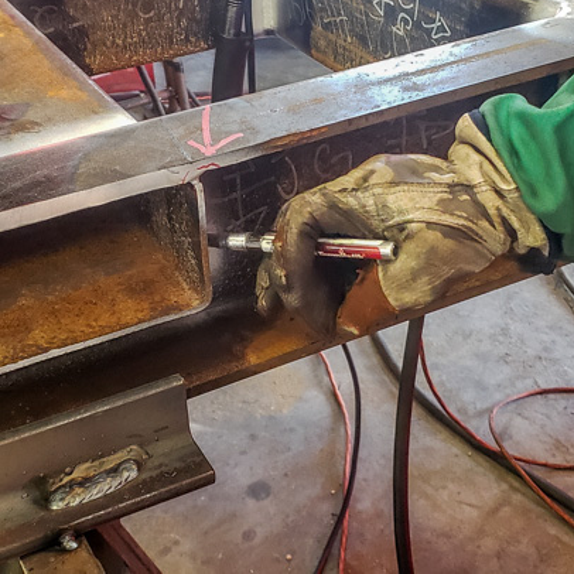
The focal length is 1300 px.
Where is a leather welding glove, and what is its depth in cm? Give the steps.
Location: (407, 217)
Edge pixels: (258, 279), (518, 191)
Size in the image = sqrt((518 - 258)**2 + (279 - 191)**2) = 274 px
True size ~ 20.0 cm
Distance from the camera = focal length * true size / size in the image = 1300 * 20.0 / 274 = 94.9 cm
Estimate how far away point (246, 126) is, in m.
0.938
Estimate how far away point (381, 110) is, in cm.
96.0
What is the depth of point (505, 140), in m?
0.940
